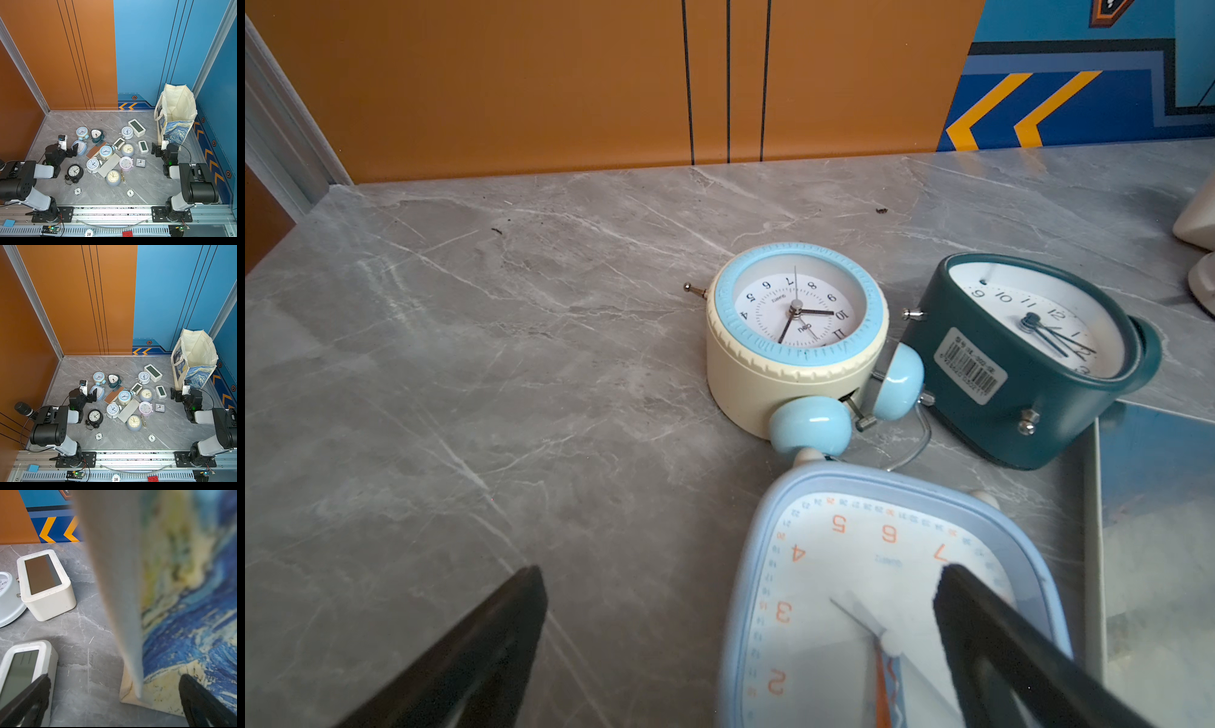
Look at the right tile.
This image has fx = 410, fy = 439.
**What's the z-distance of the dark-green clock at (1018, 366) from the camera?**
15.7 cm

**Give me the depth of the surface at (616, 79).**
36.6 cm

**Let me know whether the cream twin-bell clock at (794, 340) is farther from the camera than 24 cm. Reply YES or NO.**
NO

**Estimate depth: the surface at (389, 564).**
16.1 cm

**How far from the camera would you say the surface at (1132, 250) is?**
29.7 cm

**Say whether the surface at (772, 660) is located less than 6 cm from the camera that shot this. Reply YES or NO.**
NO

